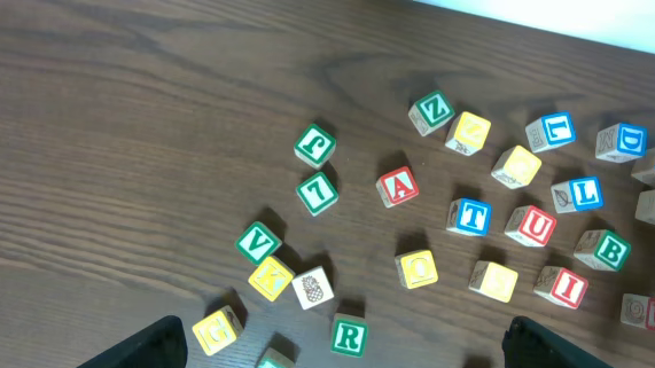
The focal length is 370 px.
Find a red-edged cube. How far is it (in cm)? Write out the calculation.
Position in the image: (397, 187)
Opposite edges: (379, 194), (413, 180)
Apparent span = √((413 - 379)² + (194 - 180)²) = 37 px
Real span ≈ 3.5 cm
Distance = focal length · real span / apparent span = 370 · 3.5 / 37 = 35.0 cm
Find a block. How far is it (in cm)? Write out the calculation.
Position in the image: (516, 166)
Opposite edges: (505, 184), (528, 151)
Apparent span = √((528 - 505)² + (184 - 151)²) = 40 px
Real span ≈ 3.8 cm
Distance = focal length · real span / apparent span = 370 · 3.8 / 40 = 35.1 cm
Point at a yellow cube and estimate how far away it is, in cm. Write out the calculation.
Position in the image: (272, 276)
Opposite edges: (260, 291), (283, 264)
Apparent span = √((283 - 260)² + (291 - 264)²) = 35 px
Real span ≈ 3.2 cm
Distance = focal length · real span / apparent span = 370 · 3.2 / 35 = 33.8 cm
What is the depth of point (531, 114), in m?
0.400
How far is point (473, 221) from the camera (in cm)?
35.3
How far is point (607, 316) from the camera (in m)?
0.381
